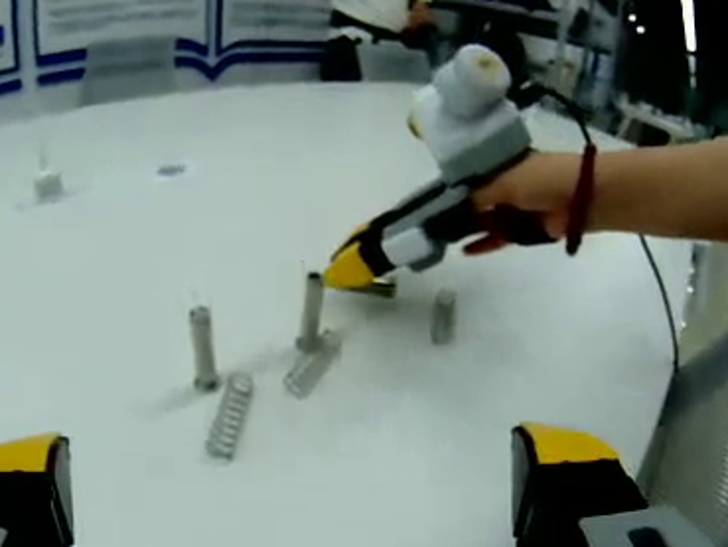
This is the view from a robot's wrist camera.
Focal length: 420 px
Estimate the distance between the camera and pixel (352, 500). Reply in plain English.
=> It's roughly 19.6 centimeters from the lens.
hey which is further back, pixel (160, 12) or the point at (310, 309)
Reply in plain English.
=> It's pixel (160, 12).
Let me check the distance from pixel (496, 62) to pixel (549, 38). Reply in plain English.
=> Straight line: 372.6 centimeters.
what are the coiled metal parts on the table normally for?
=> Storing energy or absorbing shock
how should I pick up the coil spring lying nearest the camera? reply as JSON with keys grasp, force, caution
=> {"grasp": "close the jaws across its sides, near the middle of its length", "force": "light", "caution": "it can roll, and avoid knocking the upright pin beside it"}
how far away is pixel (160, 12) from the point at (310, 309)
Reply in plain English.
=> It's about 222.1 centimeters.
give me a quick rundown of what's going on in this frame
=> A person wearing a red wristband is holding a handheld gripper with yellow tips over a white table, next to an upright metal pin. Another upright pin and some coil springs are on the table, and the camera's own yellow and black jaws show at the bottom corners.
